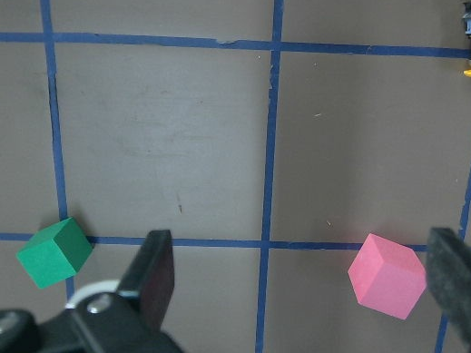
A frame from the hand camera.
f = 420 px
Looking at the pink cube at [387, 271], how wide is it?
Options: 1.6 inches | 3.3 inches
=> 3.3 inches
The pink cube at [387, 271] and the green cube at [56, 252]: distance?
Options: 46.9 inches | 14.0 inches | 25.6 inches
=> 14.0 inches
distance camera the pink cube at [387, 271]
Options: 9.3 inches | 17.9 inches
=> 17.9 inches
